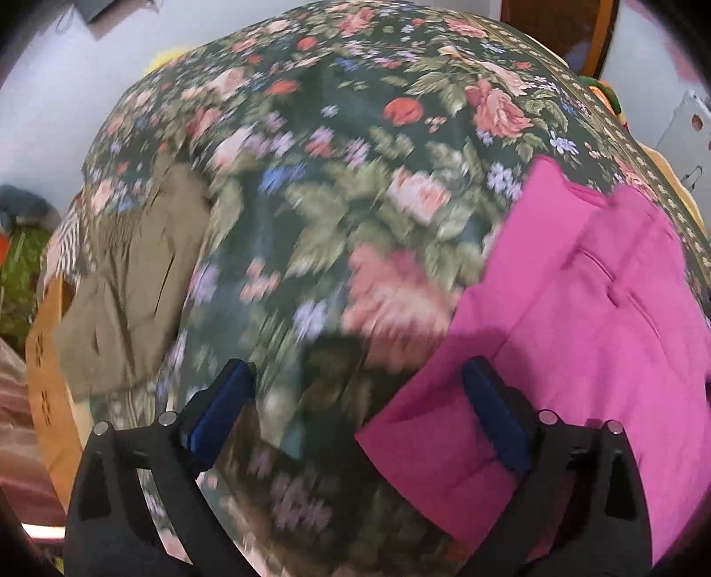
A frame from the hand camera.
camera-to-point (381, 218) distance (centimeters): 13.1
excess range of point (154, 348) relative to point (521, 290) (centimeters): 9.2
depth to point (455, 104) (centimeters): 15.0
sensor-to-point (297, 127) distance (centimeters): 14.8
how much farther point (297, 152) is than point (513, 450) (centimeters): 8.3
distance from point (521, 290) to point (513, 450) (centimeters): 7.3
